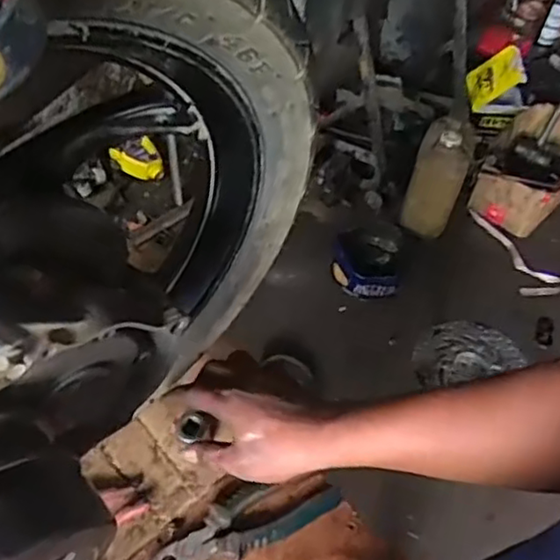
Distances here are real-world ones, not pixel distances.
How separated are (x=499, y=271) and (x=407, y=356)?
1.063 ft

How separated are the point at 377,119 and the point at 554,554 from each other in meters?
1.510

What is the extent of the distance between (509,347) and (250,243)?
0.847 m

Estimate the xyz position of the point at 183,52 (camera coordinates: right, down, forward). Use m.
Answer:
(-0.048, -0.112, 0.321)

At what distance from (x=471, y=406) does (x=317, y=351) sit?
3.617ft

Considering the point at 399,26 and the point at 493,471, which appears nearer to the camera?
the point at 493,471

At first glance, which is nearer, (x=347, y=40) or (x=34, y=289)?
(x=34, y=289)

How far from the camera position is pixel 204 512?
557 mm

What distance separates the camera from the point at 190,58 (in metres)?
0.328

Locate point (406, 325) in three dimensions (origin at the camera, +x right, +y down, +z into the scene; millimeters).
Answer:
(300, 109, 1557)

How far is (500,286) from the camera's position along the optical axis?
5.269 feet

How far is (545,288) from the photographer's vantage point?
1606 mm

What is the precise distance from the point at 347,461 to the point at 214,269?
183 mm

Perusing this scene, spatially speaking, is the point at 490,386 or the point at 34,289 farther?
the point at 490,386

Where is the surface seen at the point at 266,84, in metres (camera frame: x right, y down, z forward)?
(-0.008, -0.111, 0.374)

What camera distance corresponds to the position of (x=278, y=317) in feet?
5.137

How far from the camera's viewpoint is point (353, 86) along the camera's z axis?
5.964 ft

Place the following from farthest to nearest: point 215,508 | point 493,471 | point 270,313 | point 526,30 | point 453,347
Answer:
point 526,30 → point 270,313 → point 453,347 → point 215,508 → point 493,471

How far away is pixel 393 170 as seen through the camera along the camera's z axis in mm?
1767

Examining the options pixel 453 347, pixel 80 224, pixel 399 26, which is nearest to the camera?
pixel 80 224

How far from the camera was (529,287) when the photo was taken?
1.612m

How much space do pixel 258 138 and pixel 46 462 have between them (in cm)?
23.3

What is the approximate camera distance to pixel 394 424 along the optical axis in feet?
1.547
